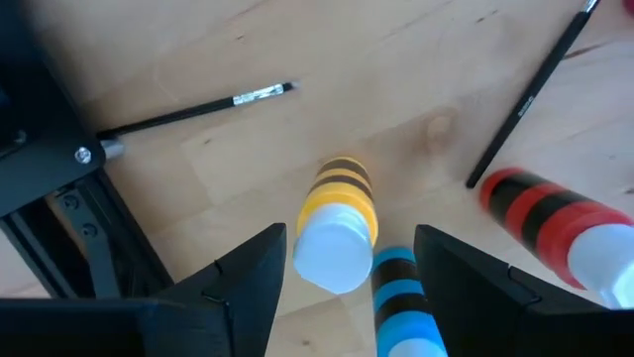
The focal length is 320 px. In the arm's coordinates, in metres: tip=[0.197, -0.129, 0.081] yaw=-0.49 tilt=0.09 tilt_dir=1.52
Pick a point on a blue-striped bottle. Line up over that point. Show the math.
Blue-striped bottle: pixel (402, 297)
Spot straight below the gripper: (349, 237)
Offset right in the image ≈ 0.030 m
Offset up in the image ≈ -0.051 m
Image right, in the arm's axes = (cos(yaw), sin(yaw)) = (cos(-0.49), sin(-0.49)) = (0.882, -0.471)
Image up, in the arm's axes = (-sin(yaw), cos(yaw)) = (0.471, 0.882)
Move = offset right × image right + offset up × image up = 0.030 × (0.882, -0.471) + (-0.051) × (0.471, 0.882) = (0.002, -0.059) m
Target = tip + move = (0.197, -0.129) + (0.002, -0.059) = (0.199, -0.188) m
Distance to move = √(0.002² + (-0.059)²) = 0.059 m
Lined up already (within 0.02 m)? 0.059 ≥ 0.02, so no
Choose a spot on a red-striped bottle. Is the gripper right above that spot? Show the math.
Red-striped bottle: pixel (555, 223)
Spot straight below the gripper: (349, 237)
Offset right in the image ≈ 0.085 m
Offset up in the image ≈ -0.004 m
Image right, in the arm's axes = (cos(yaw), sin(yaw)) = (cos(-0.49), sin(-0.49)) = (0.882, -0.471)
Image up, in the arm's axes = (-sin(yaw), cos(yaw)) = (0.471, 0.882)
Move = offset right × image right + offset up × image up = 0.085 × (0.882, -0.471) + (-0.004) × (0.471, 0.882) = (0.073, -0.044) m
Target = tip + move = (0.197, -0.129) + (0.073, -0.044) = (0.270, -0.173) m
Distance to move = √(0.073² + (-0.044)²) = 0.085 m
Lined up (within 0.02 m)? 0.085 ≥ 0.02, so no
